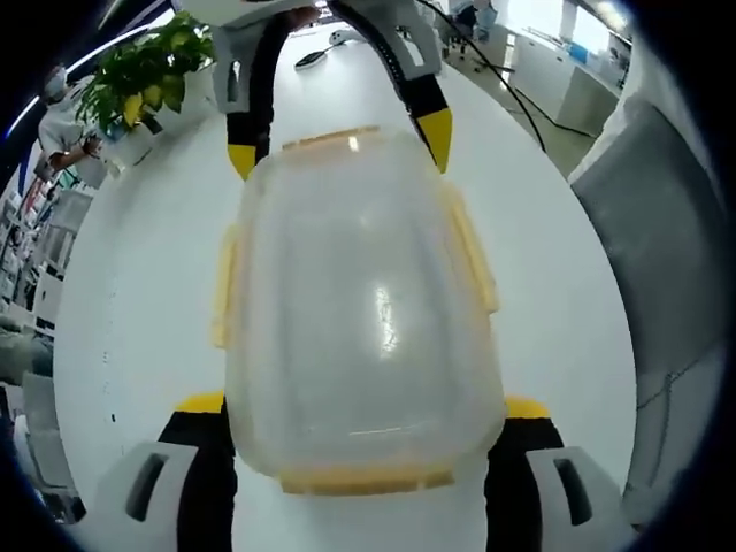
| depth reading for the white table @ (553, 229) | 0.165 m. |
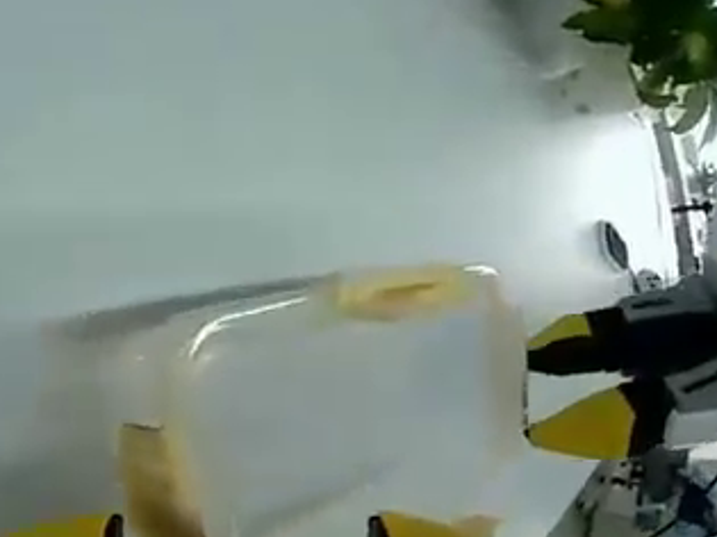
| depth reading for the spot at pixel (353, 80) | 0.271 m. |
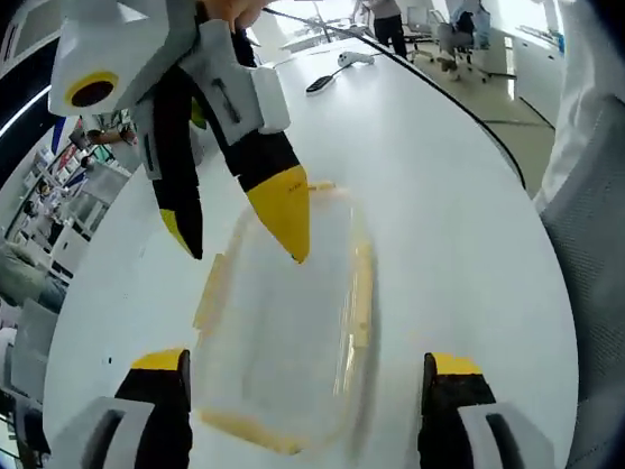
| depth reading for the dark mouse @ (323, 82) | 0.541 m. |
